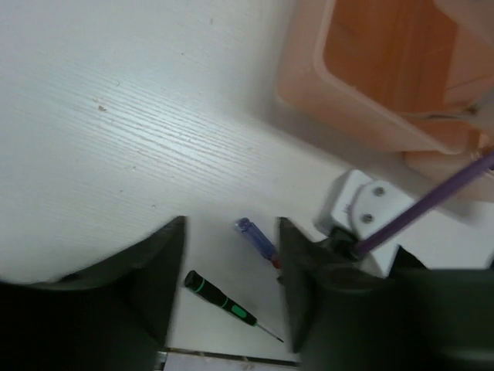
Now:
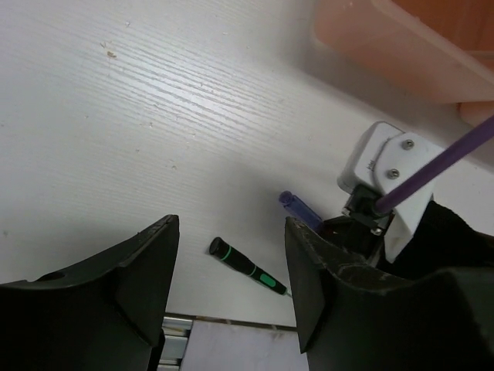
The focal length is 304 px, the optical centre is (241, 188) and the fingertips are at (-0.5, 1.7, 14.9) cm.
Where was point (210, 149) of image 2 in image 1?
[187, 190]
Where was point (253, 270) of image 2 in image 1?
[225, 302]
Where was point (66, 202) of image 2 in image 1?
[53, 237]
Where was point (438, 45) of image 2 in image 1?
[373, 107]
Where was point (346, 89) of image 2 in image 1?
[306, 139]
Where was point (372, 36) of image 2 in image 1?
[323, 98]
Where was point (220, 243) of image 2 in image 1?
[194, 276]
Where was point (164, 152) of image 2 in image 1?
[145, 193]
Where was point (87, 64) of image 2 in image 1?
[80, 116]
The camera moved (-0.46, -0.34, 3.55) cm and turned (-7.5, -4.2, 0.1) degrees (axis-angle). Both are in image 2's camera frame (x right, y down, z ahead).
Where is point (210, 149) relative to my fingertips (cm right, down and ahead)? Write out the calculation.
In image 1: (187, 190)
Lens distortion: small
Corrected for the turn = (187, 190) rotated by (7.5, 4.2, -0.1) degrees = (209, 150)
Parallax in x = 209 - 210 = -1 px, too small to triangulate
Estimated depth ≈ 28.2 cm
Right of the camera = (x - centre x) · depth / focal length = (210 - 241) · 28.2 / 304 = -2.9 cm
Down from the camera = (y - centre y) · depth / focal length = (149 - 188) · 28.2 / 304 = -3.6 cm
Offset = (right, down, depth) - fingertips = (-2.9, -3.6, 28.2) - (-0.5, 1.7, 14.9) = (-2.4, -5.3, 13.3) cm
Between the fingers? no
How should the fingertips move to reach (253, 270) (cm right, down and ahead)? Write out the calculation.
In image 1: (225, 302)
Lens distortion: small
Corrected for the turn = (225, 302) rotated by (7.5, 4.2, -0.1) degrees = (248, 258)
Parallax in y = 258 - 270 = -12 px
Pixels from centre = 258 - 188 = 70 px
Depth = (focal length · move down - pixels from centre · move ahead) / parallax = (304 · (-0.34) - 70 · 3.55) / (-12) = (-103.36 - 248.5) / (-12) = -351.86 / (-12) = 29.3 cm
Right of the camera = (x - centre x) · depth / focal length = (253 - 241) · 29.3 / 304 = 1.2 cm
Down from the camera = (y - centre y) · depth / focal length = (270 - 188) · 29.3 / 304 = 7.9 cm
Offset = (right, down, depth) - fingertips = (1.2, 7.9, 29.3) - (-0.5, 1.7, 14.9) = (1.7, 6.2, 14.4) cm
Between the fingers? no
